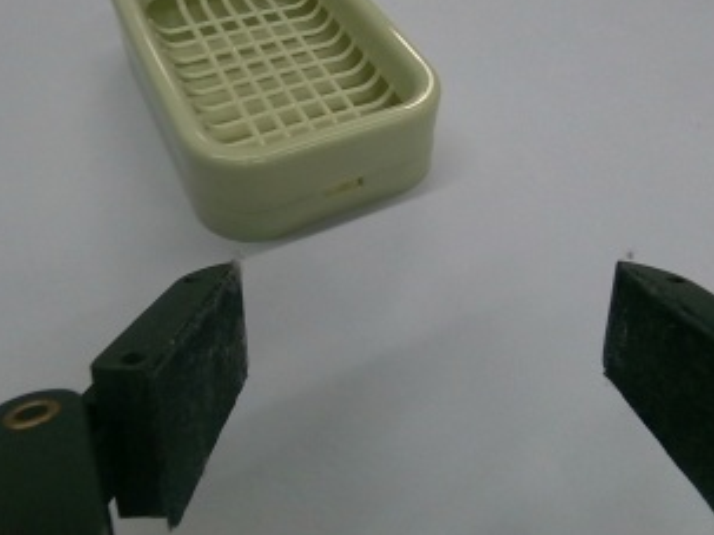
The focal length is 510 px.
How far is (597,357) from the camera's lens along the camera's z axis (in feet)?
0.485

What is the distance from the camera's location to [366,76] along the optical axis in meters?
0.189

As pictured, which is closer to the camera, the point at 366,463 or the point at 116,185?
the point at 366,463

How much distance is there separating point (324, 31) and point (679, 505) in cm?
19.5

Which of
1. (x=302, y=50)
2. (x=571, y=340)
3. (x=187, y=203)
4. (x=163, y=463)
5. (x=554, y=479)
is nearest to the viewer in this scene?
(x=163, y=463)

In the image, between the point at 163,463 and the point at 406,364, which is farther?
the point at 406,364

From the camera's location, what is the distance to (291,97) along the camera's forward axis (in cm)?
17.8

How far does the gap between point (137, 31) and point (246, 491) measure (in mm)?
146

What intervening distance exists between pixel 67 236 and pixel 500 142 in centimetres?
15.5

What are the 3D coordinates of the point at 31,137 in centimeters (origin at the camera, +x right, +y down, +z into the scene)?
(-11.5, -4.6, 18.3)

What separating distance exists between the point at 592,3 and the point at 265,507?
0.279m

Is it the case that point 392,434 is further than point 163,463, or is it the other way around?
point 392,434

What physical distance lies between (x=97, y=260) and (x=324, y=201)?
71mm

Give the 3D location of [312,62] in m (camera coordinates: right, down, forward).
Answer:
(-0.017, -0.076, 0.190)

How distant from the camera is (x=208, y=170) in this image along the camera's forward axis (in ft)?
0.473

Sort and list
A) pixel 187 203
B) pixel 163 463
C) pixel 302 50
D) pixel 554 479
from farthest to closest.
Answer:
pixel 302 50, pixel 187 203, pixel 554 479, pixel 163 463

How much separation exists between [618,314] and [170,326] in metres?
0.077

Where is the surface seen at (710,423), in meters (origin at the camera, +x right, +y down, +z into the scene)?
(0.051, 0.022, 0.072)

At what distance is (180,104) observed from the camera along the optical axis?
0.493ft

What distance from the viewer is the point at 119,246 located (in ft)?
0.525

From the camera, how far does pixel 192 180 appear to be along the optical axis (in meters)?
0.152

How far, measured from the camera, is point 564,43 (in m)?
0.237

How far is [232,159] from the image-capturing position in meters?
0.141
